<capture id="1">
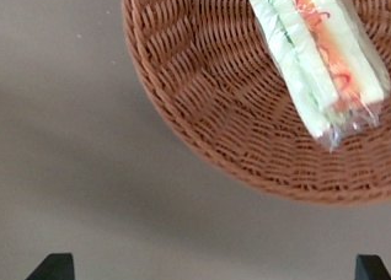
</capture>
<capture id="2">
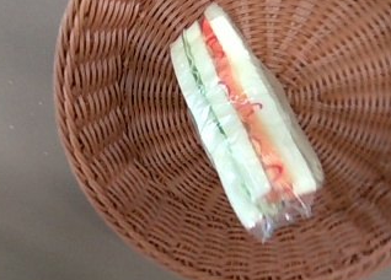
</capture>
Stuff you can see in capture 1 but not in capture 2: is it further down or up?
down
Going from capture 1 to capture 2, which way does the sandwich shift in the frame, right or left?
left
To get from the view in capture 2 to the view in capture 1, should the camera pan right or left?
left
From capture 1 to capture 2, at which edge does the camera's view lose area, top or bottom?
bottom
